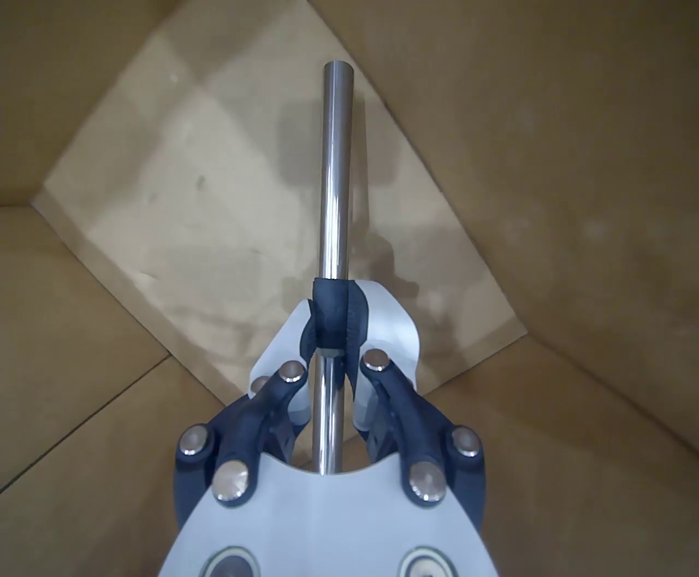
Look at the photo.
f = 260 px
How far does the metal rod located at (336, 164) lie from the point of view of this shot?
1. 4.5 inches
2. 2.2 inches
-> 1
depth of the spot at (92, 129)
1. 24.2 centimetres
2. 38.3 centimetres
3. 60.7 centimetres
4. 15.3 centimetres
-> 4
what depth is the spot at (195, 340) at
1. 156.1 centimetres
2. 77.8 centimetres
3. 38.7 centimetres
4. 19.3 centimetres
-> 4
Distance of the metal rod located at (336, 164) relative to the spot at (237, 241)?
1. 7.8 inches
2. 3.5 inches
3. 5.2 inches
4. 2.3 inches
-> 2
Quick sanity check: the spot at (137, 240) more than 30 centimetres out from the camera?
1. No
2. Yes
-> 1
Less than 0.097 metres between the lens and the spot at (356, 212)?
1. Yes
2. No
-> 2
